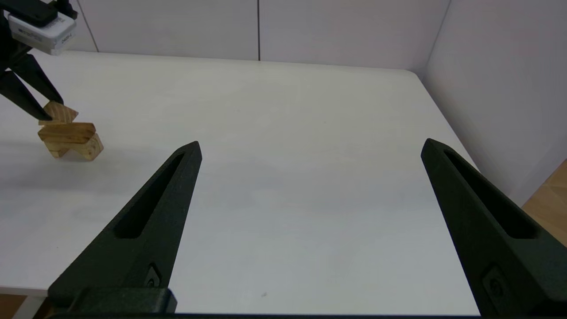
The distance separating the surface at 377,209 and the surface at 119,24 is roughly 67.4cm.
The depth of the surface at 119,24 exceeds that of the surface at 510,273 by 56.7cm.
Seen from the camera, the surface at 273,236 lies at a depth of 29.9cm.
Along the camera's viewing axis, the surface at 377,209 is 33.3cm out.
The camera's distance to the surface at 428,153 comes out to 11.9cm.
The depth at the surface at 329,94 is 55.8cm.
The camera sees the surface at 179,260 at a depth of 27.4cm.
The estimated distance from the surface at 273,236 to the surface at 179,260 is 9.5cm.
